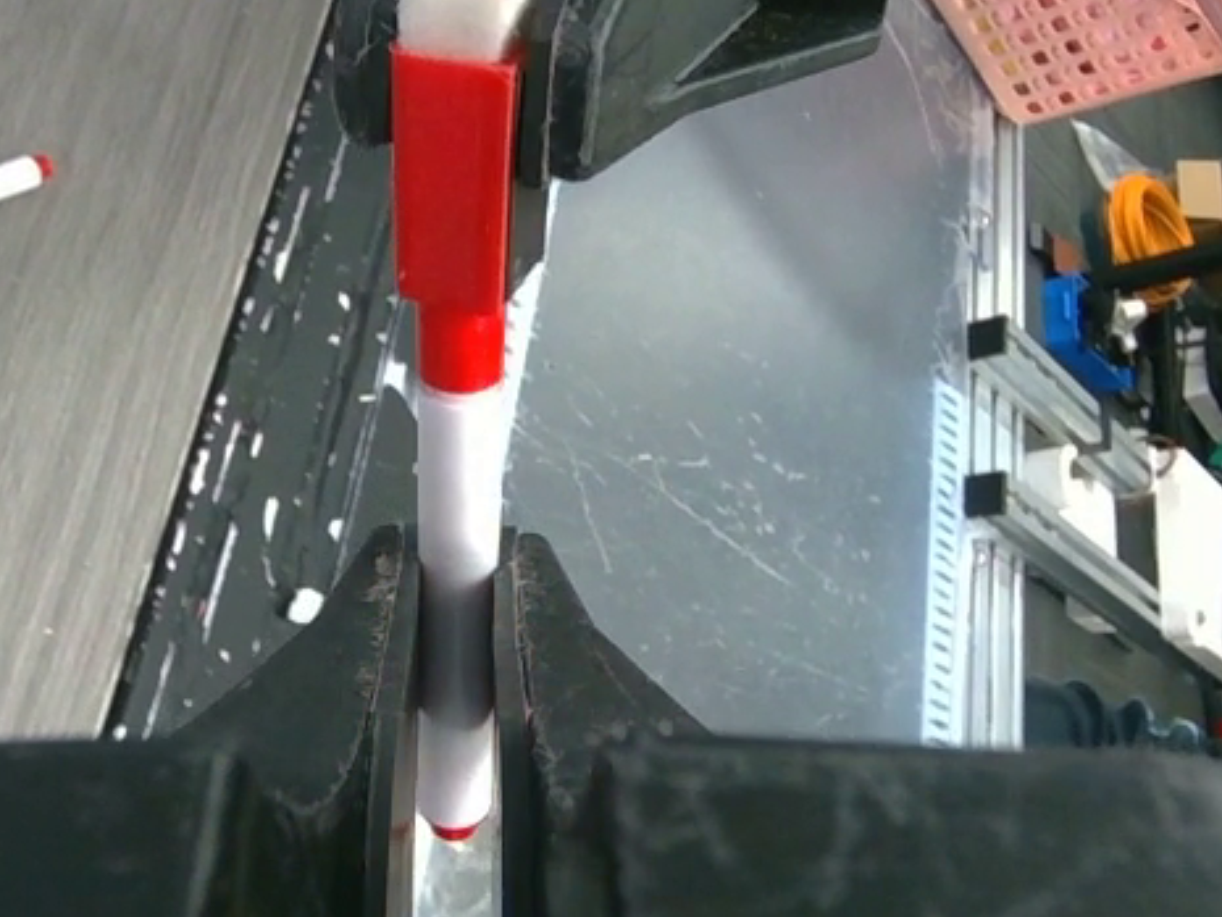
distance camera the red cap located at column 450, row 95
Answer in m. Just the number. 0.094
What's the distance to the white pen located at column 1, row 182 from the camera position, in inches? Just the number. 13.4
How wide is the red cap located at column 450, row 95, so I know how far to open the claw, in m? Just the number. 0.010
